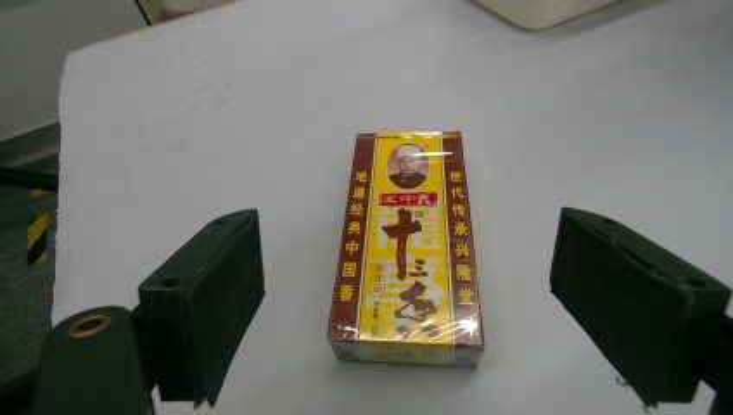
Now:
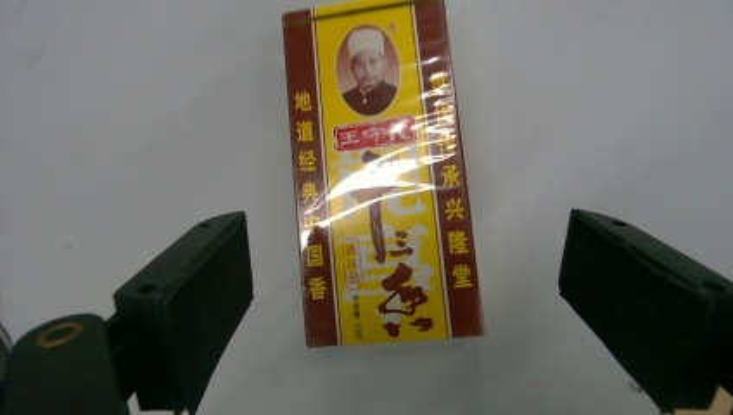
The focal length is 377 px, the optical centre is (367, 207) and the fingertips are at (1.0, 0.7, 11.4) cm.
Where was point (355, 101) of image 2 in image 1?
[397, 180]
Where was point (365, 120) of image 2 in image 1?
[402, 190]
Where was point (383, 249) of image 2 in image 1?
[404, 270]
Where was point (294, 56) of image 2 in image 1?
[360, 153]
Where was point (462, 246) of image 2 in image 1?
[467, 275]
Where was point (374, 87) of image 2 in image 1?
[411, 174]
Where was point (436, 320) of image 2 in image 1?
[442, 328]
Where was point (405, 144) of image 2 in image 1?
[429, 206]
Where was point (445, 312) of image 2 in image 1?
[450, 322]
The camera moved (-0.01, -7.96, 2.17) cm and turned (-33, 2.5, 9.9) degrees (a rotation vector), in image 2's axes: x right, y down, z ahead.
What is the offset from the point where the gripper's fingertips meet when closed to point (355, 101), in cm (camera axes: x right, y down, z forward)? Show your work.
Match in image 1: (397, 180)
Lens distortion: small
Corrected for the turn = (397, 180) rotated by (33, -2.5, -9.9) degrees = (357, -81)
Parallax in y = -81 - 101 = -182 px
Pixels from centre = -81 - 207 = -288 px
Depth = (focal length * move down - pixels from centre * move ahead) / parallax = (377 * (-7.96) - (-288) * 2.17) / (-182) = (-3000.92 - (-624.96)) / (-182) = -2375.96 / (-182) = 13.1 cm
Right of the camera = (x - centre x) * depth / focal length = (355 - 367) * 13.1 / 377 = -0.4 cm
Down from the camera = (y - centre y) * depth / focal length = (101 - 207) * 13.1 / 377 = -3.7 cm
Offset = (right, down, depth) - fingertips = (-0.4, -3.7, 13.1) - (1.0, 0.7, 11.4) = (-1.4, -4.4, 1.7) cm
Between the fingers? no
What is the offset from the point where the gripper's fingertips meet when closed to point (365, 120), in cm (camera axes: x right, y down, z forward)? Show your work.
Match in image 1: (402, 190)
Lens distortion: small
Corrected for the turn = (402, 190) rotated by (33, -2.5, -9.9) degrees = (365, -67)
Parallax in y = -67 - 120 = -187 px
Pixels from centre = -67 - 207 = -274 px
Depth = (focal length * move down - pixels from centre * move ahead) / parallax = (377 * (-7.96) - (-274) * 2.17) / (-187) = (-3000.92 - (-594.58)) / (-187) = -2406.34 / (-187) = 12.9 cm
Right of the camera = (x - centre x) * depth / focal length = (365 - 367) * 12.9 / 377 = -0.1 cm
Down from the camera = (y - centre y) * depth / focal length = (120 - 207) * 12.9 / 377 = -3.0 cm
Offset = (right, down, depth) - fingertips = (-0.1, -3.0, 12.9) - (1.0, 0.7, 11.4) = (-1.1, -3.7, 1.5) cm
Between the fingers? no
